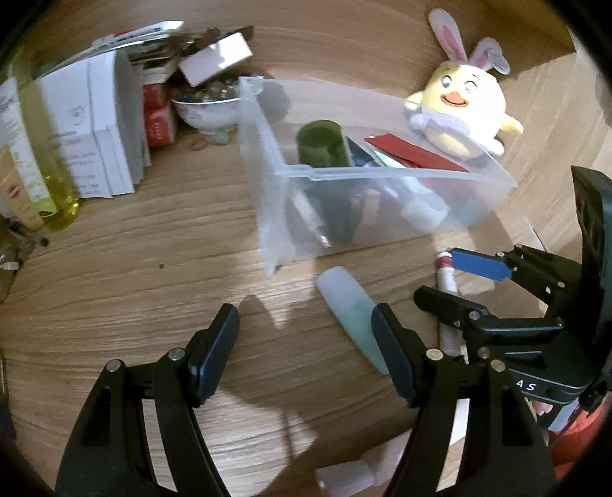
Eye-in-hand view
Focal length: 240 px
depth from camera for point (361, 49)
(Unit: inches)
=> Approximately 10.3 in
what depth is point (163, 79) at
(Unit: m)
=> Approximately 0.144 m
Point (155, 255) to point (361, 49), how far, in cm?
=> Approximately 38.6 cm
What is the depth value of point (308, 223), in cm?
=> Approximately 12.2 cm
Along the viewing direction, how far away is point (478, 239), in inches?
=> Approximately 8.4 in
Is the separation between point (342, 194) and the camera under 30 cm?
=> Yes
